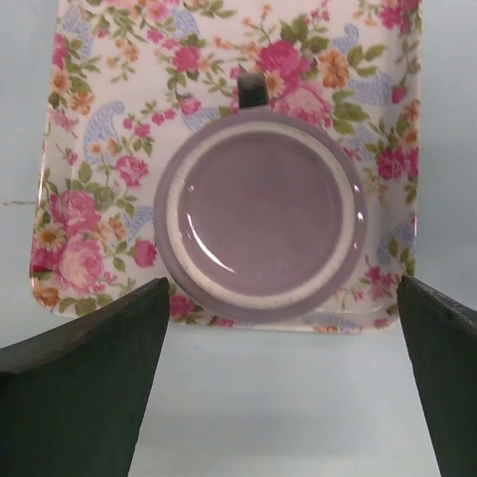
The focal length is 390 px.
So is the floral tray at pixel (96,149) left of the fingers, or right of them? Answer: left
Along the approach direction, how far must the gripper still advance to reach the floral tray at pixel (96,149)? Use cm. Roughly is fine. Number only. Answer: 11
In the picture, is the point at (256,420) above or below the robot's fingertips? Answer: below
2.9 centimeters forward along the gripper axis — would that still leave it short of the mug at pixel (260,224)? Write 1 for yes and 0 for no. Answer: 0
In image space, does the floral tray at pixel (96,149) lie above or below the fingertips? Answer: above
